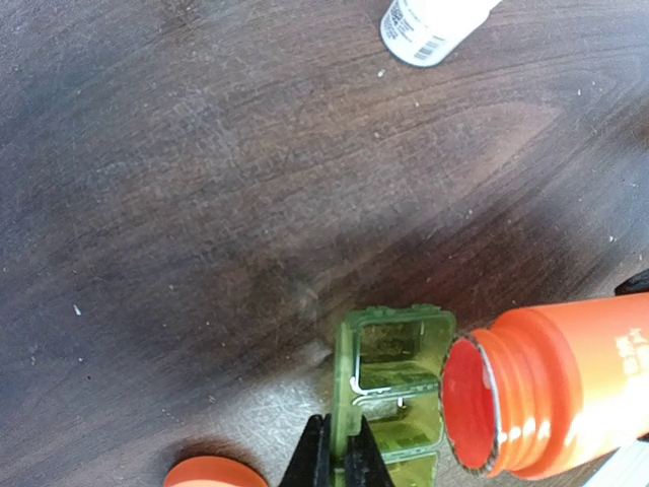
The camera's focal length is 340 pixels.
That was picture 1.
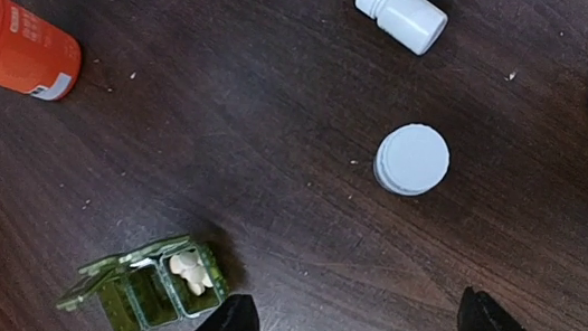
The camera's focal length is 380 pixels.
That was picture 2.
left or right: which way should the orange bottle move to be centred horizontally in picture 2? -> right
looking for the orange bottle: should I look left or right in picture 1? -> right
